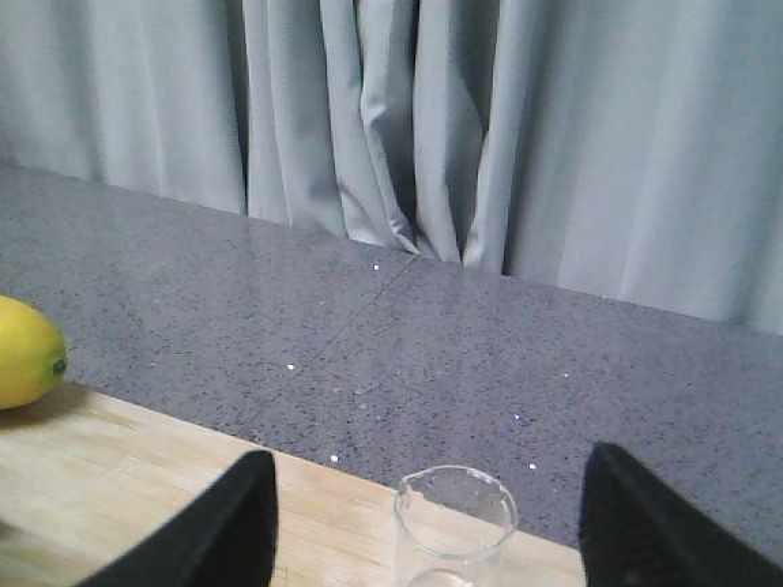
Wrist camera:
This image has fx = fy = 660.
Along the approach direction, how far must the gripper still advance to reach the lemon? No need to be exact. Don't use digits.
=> twenty-three centimetres
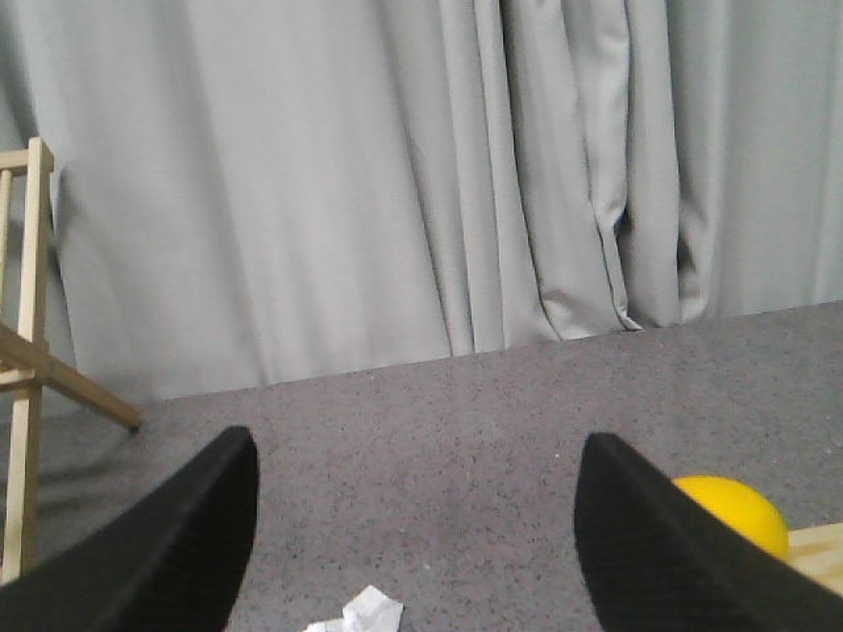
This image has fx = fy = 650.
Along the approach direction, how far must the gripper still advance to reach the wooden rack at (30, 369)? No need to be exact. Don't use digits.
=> twenty-eight centimetres
